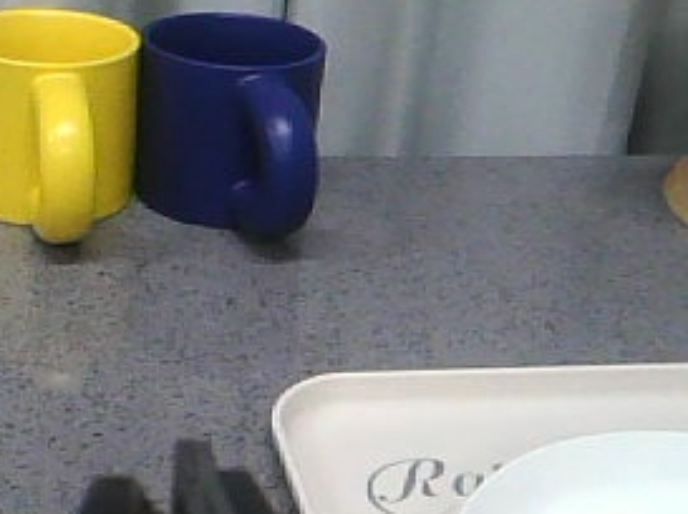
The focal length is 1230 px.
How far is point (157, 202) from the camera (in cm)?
60.4
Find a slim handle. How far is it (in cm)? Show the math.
Position in the image: (66, 197)
Opposite edges: (64, 74), (64, 243)
Size in pixels = 243 - 74 = 169 px
Real size: about 7.4 cm
Depth = focal length * real size / size in pixels = 1230 * 7.4 / 169 = 53.9 cm
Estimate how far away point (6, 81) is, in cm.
54.9
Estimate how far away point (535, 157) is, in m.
0.69
